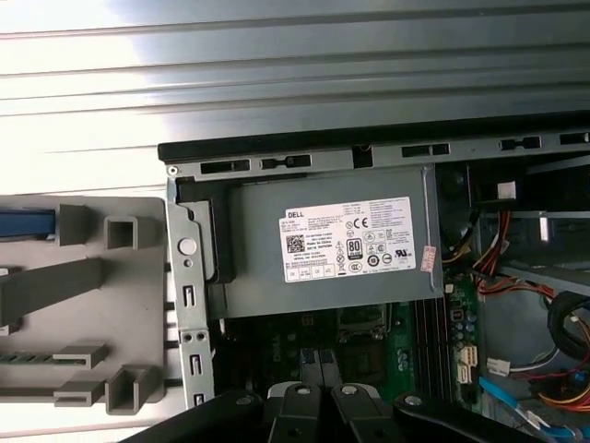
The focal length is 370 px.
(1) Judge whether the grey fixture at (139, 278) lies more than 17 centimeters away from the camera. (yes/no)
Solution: Yes
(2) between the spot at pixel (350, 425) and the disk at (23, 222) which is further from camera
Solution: The disk at (23, 222) is further.
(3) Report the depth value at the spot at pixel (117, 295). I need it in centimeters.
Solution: It's about 36.2 centimeters away.
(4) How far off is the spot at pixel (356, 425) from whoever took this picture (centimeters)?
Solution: About 9.2 centimeters from the camera.
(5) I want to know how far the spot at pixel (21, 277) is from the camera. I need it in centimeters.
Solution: The camera is 24.8 centimeters from the spot at pixel (21, 277).
